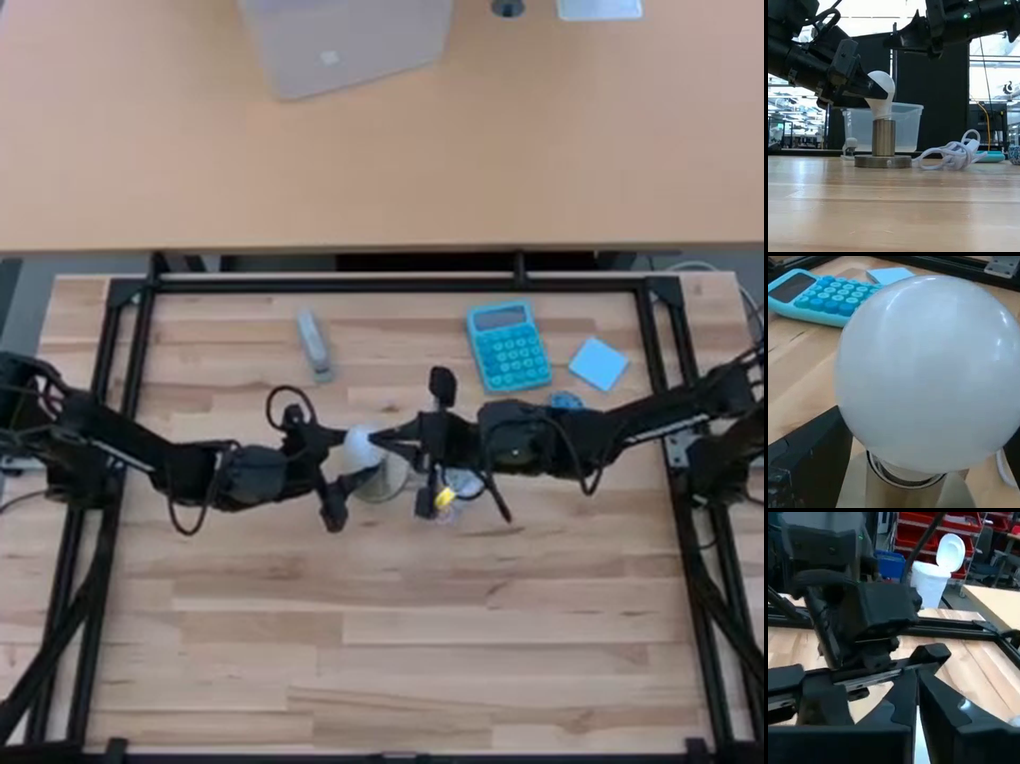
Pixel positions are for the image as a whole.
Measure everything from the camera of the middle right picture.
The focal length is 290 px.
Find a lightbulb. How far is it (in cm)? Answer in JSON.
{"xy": [934, 373], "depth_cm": 7.1}
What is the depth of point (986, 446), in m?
0.077
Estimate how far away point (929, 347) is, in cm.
7.2
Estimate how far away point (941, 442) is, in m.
0.074
